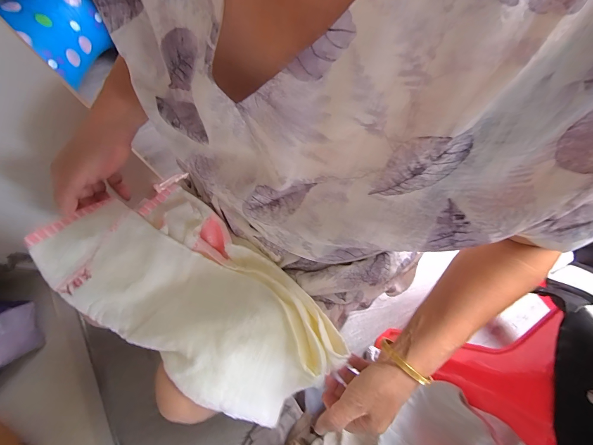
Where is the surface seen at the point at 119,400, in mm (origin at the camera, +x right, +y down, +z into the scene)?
(-431, 432, 702)

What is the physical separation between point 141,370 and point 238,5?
0.866 metres

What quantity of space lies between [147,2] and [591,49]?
21.0 centimetres

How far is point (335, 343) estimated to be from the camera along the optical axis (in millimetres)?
338

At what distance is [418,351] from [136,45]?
0.352 m

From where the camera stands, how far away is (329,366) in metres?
0.331

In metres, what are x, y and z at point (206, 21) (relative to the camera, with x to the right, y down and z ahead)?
(-0.049, -0.109, 0.156)

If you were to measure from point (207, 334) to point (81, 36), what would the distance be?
0.952 meters

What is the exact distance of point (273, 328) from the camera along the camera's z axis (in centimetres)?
34.5

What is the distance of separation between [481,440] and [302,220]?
50.0cm

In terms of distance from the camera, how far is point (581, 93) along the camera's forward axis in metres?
0.110

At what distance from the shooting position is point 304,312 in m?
0.343

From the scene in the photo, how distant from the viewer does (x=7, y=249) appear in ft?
1.894

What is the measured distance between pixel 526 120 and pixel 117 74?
1.313ft

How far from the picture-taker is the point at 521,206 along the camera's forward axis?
0.150 m

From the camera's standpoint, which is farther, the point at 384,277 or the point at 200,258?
the point at 200,258

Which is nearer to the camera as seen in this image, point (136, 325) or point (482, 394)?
point (136, 325)

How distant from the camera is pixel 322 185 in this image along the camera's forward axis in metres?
0.184

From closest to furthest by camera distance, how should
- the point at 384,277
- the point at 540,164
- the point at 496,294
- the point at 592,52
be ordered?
the point at 592,52, the point at 540,164, the point at 496,294, the point at 384,277

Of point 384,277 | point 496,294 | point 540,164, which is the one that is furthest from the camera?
point 384,277

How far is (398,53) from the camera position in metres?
0.117

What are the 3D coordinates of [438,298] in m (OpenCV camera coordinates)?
(0.157, 0.084, 0.319)

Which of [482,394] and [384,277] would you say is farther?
[482,394]
